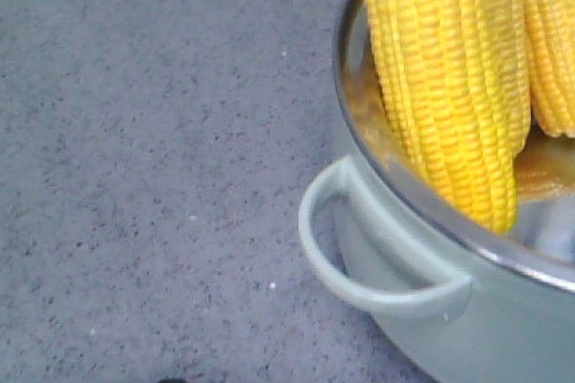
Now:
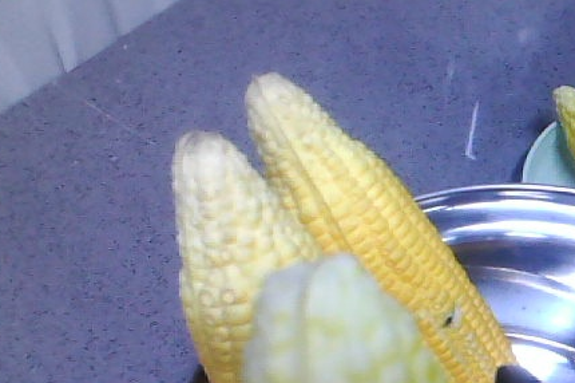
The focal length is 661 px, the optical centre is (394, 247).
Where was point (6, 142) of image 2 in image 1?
out of view
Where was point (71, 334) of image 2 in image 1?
[301, 22]
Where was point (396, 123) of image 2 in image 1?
out of view
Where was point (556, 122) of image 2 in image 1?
out of view
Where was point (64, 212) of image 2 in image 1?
out of view
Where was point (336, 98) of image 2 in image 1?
out of view
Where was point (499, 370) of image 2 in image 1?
on the gripper
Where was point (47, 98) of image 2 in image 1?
out of view
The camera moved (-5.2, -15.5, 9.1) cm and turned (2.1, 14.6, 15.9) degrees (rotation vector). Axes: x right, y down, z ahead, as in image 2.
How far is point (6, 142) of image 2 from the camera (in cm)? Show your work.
Same point in image 1: out of view, so can't triangulate
Estimated depth ~ 45.3 cm
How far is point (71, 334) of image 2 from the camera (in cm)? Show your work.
Same point in image 1: (301, 22)
Lens distortion: small
Without the rotation = (301, 22) rotated by (-2.1, -14.6, -15.9) degrees = (62, 92)
Disparity in y = 92 - 334 = -242 px
Pixels from centre = 92 - 247 = -155 px
Depth = (focal length * move down - pixels from centre * move ahead) / disparity = (661 * (-15.5) - (-155) * 9.1) / (-242) = (-10245.5 - (-1410.5)) / (-242) = -8835 / (-242) = 36.5 cm
